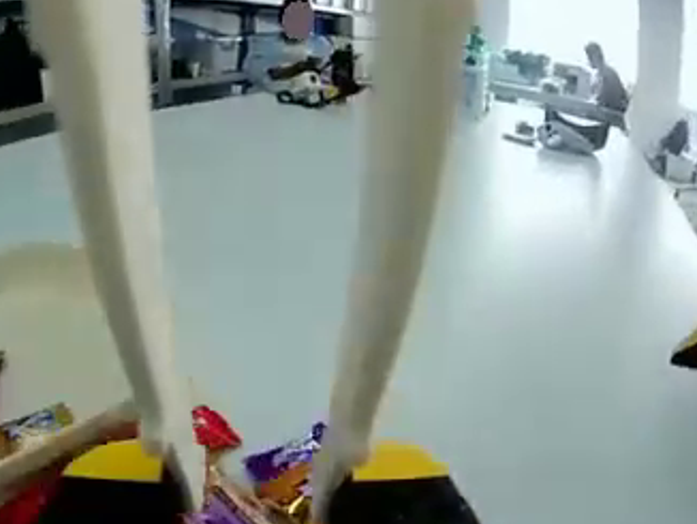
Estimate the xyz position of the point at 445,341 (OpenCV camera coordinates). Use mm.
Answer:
(63, 49, 279)

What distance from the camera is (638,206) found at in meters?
0.58

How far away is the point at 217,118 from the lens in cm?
90.9

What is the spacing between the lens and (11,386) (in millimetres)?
183

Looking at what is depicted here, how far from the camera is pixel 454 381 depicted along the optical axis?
0.24 meters

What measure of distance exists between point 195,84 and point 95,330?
2378 mm

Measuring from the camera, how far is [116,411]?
0.521 feet

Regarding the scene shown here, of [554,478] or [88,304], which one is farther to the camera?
[88,304]

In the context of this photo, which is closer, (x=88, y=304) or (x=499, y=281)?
(x=88, y=304)

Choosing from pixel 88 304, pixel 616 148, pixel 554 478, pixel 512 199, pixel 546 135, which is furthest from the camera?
pixel 616 148

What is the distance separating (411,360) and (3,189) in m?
0.55

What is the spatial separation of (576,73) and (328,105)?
286.7cm

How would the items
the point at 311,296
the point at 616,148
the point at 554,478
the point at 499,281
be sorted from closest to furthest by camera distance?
the point at 554,478
the point at 311,296
the point at 499,281
the point at 616,148

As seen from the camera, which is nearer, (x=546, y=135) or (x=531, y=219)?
(x=531, y=219)

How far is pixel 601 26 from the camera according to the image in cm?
374.9

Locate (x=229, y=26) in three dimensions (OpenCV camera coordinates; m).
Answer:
(-0.782, -1.677, 2.820)

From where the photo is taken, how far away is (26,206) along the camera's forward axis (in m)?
0.41

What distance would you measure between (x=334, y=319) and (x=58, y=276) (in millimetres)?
191

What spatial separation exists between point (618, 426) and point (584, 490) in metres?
0.06

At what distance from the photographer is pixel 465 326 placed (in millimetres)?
295

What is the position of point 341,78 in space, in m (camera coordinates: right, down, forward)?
(-0.008, -0.622, 1.454)

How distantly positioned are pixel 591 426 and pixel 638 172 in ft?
2.65

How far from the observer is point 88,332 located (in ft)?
0.77
